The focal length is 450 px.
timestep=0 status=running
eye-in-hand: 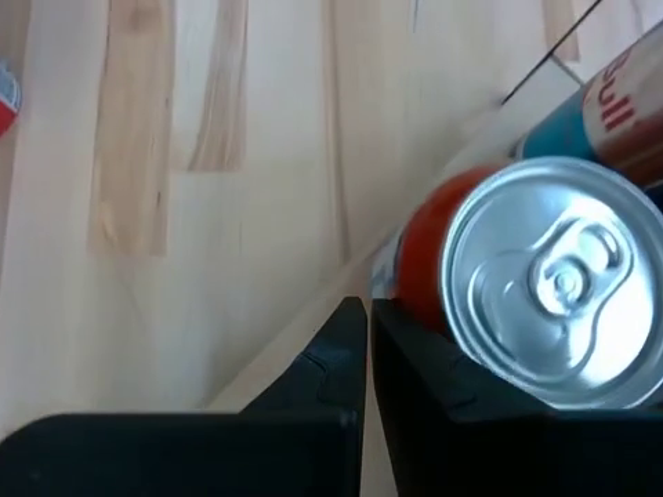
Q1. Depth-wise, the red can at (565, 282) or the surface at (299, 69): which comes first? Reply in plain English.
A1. Should be the red can at (565, 282).

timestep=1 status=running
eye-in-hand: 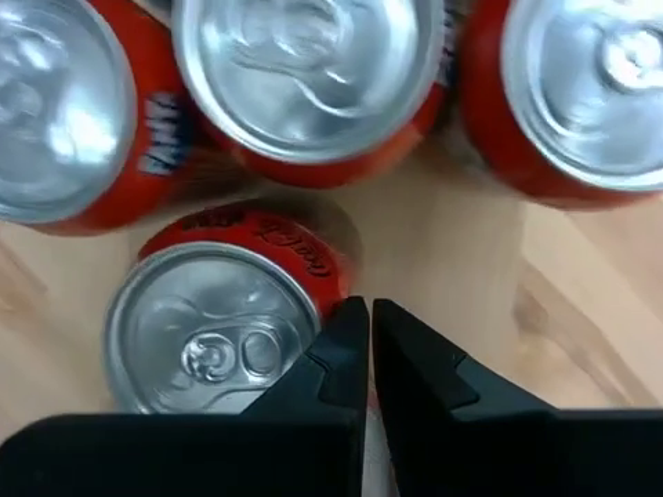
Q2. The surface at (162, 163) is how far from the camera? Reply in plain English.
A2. Its depth is about 0.109 meters.

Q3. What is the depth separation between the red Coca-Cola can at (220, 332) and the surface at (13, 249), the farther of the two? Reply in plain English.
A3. The surface at (13, 249) is 0.166 meters farther back.

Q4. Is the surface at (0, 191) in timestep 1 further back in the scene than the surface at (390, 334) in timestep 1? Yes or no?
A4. yes

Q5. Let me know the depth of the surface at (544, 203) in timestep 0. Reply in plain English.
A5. The depth is 0.100 meters.

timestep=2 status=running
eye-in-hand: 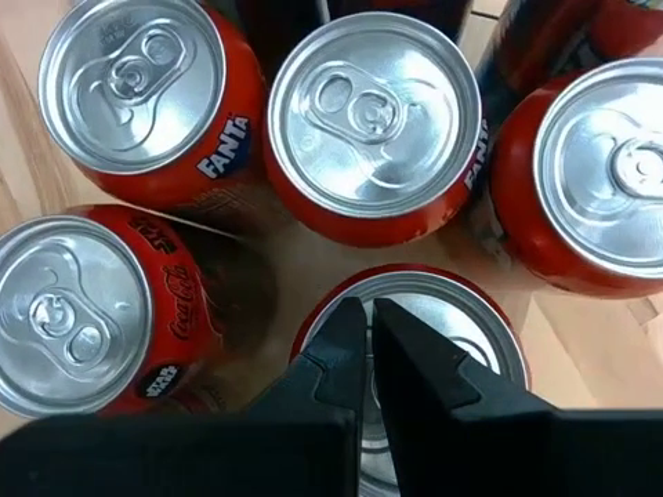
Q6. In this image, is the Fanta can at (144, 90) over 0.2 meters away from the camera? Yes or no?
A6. no

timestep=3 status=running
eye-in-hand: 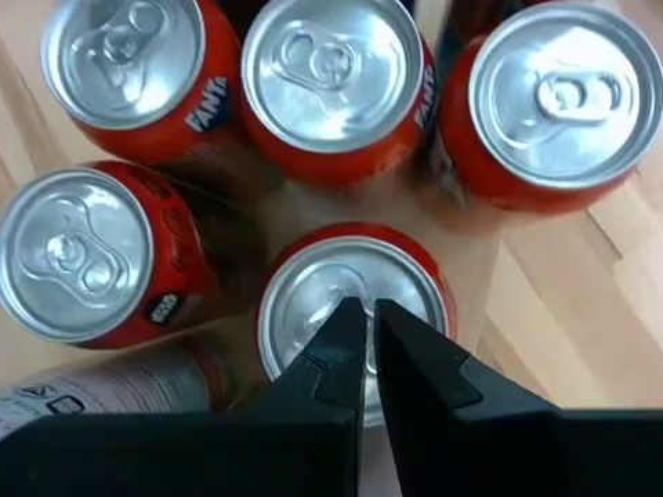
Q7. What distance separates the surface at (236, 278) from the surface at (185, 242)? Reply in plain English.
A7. Roughly 0.063 meters.

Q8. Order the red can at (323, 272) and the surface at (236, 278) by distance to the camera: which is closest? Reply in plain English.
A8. The red can at (323, 272) is closer to the camera.

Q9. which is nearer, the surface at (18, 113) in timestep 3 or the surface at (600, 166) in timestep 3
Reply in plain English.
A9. The surface at (600, 166) in timestep 3 is closer to the camera.

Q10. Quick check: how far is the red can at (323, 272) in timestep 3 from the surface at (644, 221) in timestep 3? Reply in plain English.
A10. About 0.250 meters.

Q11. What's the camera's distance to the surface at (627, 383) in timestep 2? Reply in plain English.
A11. I'd estimate 0.257 meters.

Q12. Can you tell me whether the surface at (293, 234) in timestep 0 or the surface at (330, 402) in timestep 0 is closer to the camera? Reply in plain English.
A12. The nearer one is the surface at (330, 402) in timestep 0.

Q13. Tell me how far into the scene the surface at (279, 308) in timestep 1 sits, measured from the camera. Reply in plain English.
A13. Maybe 0.116 meters.

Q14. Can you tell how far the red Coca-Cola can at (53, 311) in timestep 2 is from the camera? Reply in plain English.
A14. Around 0.117 meters.

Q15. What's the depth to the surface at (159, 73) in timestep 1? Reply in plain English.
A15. It's 0.102 meters away.

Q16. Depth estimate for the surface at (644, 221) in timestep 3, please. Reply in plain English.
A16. Around 0.279 meters.

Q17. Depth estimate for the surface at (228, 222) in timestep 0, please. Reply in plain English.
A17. 0.257 meters from the camera.

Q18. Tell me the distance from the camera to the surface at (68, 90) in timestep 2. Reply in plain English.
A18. About 0.123 meters.

